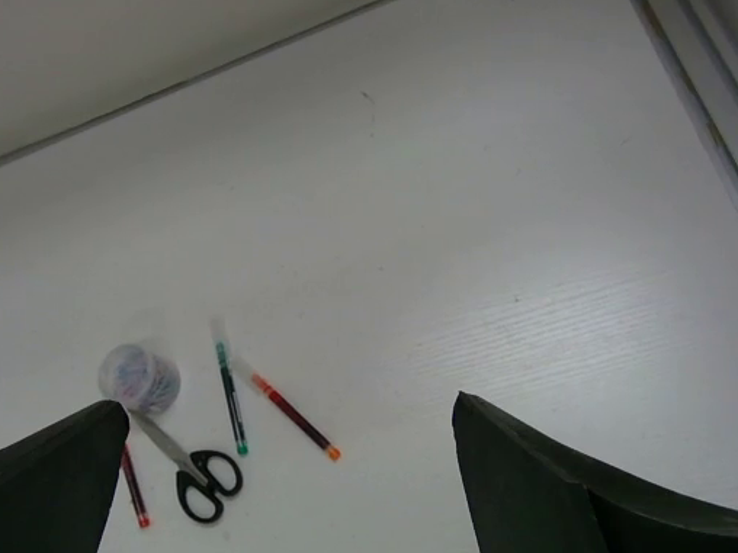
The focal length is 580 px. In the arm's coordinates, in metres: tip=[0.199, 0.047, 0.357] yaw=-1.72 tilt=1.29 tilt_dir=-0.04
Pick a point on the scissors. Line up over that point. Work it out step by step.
Scissors: pixel (193, 476)
Where the gripper would land: (457, 517)
Offset right in the picture ≈ -0.231 m
Offset up in the picture ≈ 0.045 m
Picture right, in the arm's axes = (cos(yaw), sin(yaw)) = (cos(-1.72), sin(-1.72)) = (-0.149, -0.989)
Picture up, in the arm's axes = (-sin(yaw), cos(yaw)) = (0.989, -0.149)
Move = offset right × picture right + offset up × picture up = -0.231 × (-0.149, -0.989) + 0.045 × (0.989, -0.149) = (0.079, 0.222) m
Goal = tip + move = (0.199, 0.047) + (0.079, 0.222) = (0.278, 0.269) m
Length of the move = √(0.079² + 0.222²) = 0.236 m
Lined up before moving (within 0.02 m)? 0.236 ≥ 0.02, so no
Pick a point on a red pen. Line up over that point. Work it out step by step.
Red pen: pixel (146, 517)
Where the gripper would land: (457, 517)
Offset right in the picture ≈ -0.283 m
Offset up in the picture ≈ 0.011 m
Picture right, in the arm's axes = (cos(yaw), sin(yaw)) = (cos(-1.72), sin(-1.72)) = (-0.149, -0.989)
Picture up, in the arm's axes = (-sin(yaw), cos(yaw)) = (0.989, -0.149)
Move = offset right × picture right + offset up × picture up = -0.283 × (-0.149, -0.989) + 0.011 × (0.989, -0.149) = (0.053, 0.278) m
Goal = tip + move = (0.199, 0.047) + (0.053, 0.278) = (0.252, 0.325) m
Length of the move = √(0.053² + 0.278²) = 0.283 m
Lined up before moving (within 0.02 m)? 0.283 ≥ 0.02, so no
